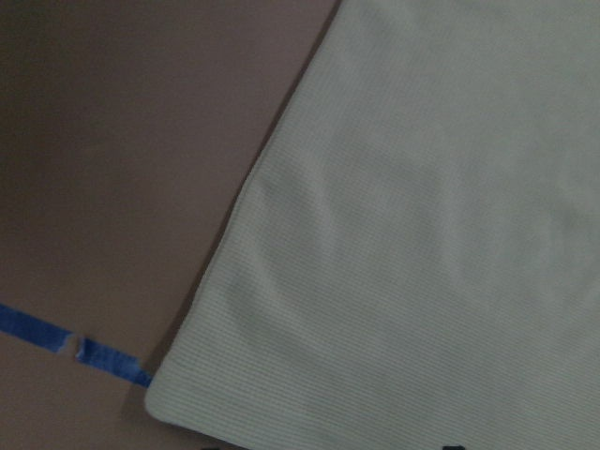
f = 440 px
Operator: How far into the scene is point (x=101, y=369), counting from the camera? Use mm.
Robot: 182 mm
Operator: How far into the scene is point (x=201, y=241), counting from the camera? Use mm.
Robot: 192 mm
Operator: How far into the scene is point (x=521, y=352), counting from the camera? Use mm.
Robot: 230 mm
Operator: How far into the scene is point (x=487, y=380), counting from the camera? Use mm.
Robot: 224 mm
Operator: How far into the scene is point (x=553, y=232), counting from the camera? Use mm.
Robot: 235 mm
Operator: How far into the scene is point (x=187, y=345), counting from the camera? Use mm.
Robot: 189 mm
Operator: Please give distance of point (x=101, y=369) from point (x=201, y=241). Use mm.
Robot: 67 mm
